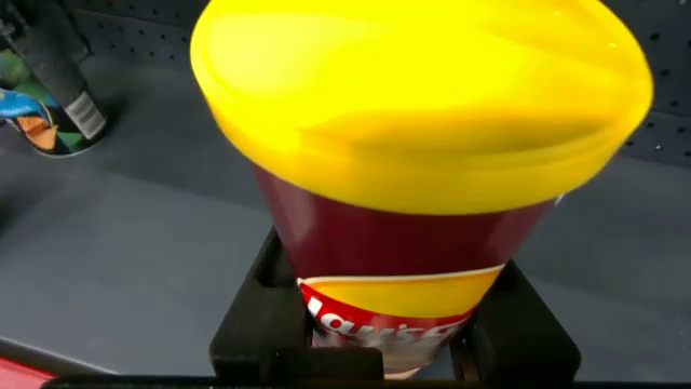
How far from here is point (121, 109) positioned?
35.5 centimetres

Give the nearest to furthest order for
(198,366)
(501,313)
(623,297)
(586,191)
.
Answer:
1. (501,313)
2. (198,366)
3. (623,297)
4. (586,191)

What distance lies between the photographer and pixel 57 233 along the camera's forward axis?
0.27 m

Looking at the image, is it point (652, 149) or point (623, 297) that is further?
point (652, 149)

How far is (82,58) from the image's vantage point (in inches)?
15.72

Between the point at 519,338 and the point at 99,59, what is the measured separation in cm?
49.4

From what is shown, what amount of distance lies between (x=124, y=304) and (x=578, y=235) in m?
0.35

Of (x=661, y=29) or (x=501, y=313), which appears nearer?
(x=501, y=313)

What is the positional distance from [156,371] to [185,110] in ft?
0.82

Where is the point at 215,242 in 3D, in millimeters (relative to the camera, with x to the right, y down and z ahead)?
(-101, 34, 272)

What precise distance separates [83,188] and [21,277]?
80 millimetres

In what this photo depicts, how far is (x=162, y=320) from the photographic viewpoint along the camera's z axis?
232mm

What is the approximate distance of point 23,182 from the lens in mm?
294

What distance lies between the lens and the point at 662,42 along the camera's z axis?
10.73 inches

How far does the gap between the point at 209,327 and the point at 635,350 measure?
0.929 feet

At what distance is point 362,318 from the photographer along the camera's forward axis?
7.0cm

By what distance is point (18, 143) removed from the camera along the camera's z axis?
32.0 cm

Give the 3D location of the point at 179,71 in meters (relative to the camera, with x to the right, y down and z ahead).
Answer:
(-0.192, -0.144, 0.405)

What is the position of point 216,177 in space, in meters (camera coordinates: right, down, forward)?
(-0.115, -0.018, 0.312)

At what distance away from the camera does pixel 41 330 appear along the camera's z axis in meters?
0.22

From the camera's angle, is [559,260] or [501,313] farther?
[559,260]

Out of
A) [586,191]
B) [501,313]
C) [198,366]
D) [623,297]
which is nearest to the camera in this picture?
[501,313]

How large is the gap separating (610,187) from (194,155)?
0.38 metres
